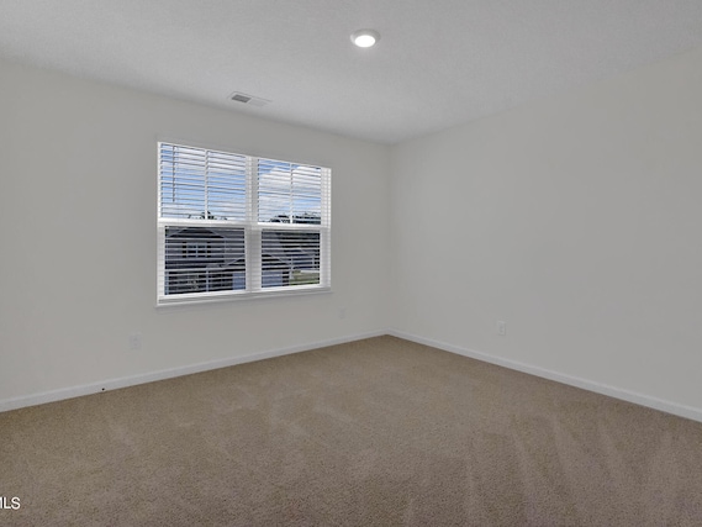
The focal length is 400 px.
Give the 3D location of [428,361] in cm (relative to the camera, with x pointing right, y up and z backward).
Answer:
(80, -101, -411)

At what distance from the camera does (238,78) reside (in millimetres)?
3121

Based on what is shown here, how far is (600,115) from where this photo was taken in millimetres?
3179

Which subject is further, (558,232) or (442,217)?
(442,217)

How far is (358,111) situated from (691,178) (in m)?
2.70

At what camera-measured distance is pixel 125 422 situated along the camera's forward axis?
2648 millimetres

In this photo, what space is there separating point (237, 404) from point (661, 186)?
3501 mm

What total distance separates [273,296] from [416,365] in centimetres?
164

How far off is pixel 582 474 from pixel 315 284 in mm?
3167

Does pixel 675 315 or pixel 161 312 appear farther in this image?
pixel 161 312

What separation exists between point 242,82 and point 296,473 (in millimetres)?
2854

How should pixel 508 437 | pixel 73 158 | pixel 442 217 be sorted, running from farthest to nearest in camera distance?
pixel 442 217, pixel 73 158, pixel 508 437

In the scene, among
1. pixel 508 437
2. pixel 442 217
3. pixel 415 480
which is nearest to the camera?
pixel 415 480

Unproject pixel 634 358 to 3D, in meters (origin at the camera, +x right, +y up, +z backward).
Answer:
(2.17, -0.73, -3.04)

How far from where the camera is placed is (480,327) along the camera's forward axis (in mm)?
4163

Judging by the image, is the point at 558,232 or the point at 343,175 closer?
the point at 558,232

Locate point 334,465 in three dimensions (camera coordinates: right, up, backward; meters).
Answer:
(-0.09, -1.10, -2.15)

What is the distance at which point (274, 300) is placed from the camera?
4.24 m

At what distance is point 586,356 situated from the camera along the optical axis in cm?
332

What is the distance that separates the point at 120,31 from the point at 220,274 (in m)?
2.12

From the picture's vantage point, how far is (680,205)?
110 inches

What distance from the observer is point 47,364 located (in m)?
2.99

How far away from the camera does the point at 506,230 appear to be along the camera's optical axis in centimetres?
391
